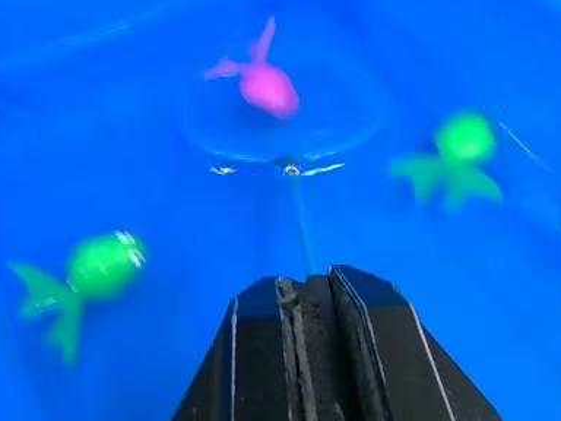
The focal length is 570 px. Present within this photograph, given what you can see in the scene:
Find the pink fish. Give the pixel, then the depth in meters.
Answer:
(268, 84), 0.203 meters

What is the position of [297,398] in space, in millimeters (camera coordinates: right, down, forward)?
(2, 21, 62)

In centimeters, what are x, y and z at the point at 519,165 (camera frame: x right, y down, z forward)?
(7.8, -1.4, 18.9)

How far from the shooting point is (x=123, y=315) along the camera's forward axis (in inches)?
6.49

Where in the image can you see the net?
[284,127]

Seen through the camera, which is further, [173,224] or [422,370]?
[173,224]

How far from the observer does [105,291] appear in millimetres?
166

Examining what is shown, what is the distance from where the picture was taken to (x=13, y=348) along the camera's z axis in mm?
153

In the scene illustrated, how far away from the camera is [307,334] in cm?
7.3

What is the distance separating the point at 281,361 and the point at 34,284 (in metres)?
0.127

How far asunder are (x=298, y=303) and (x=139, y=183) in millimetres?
131

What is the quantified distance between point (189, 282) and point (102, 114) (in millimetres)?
85

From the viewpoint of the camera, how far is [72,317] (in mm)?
163

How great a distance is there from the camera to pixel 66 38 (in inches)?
8.48

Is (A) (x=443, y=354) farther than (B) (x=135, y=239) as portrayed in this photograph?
No

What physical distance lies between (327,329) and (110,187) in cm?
13.9

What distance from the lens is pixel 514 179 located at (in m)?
0.188

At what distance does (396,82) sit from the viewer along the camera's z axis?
217mm
